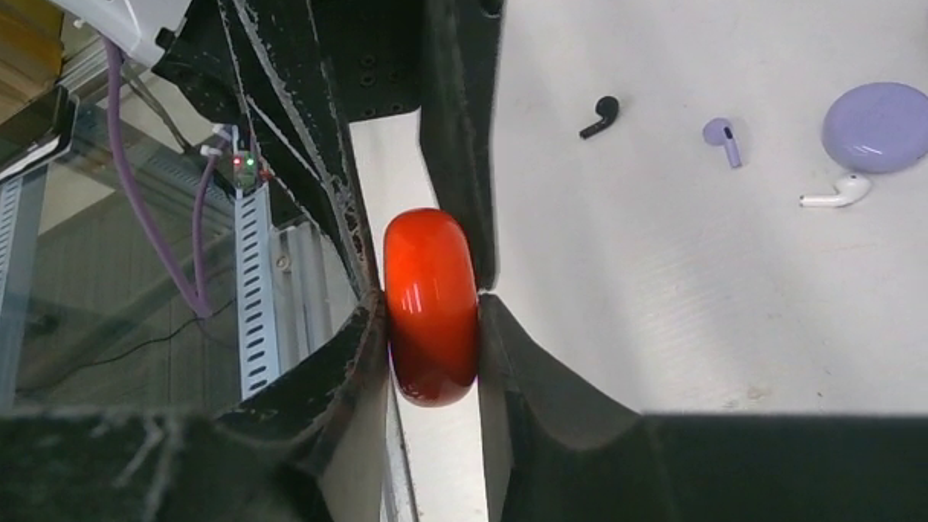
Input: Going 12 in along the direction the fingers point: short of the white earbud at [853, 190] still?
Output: no
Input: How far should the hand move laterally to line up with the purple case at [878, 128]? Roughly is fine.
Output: right by 9 in
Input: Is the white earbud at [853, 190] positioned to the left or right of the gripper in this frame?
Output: right
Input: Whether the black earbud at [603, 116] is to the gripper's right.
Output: yes
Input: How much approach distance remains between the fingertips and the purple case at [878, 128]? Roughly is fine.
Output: 6 in
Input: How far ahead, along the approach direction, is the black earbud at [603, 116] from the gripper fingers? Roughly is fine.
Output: 9 in
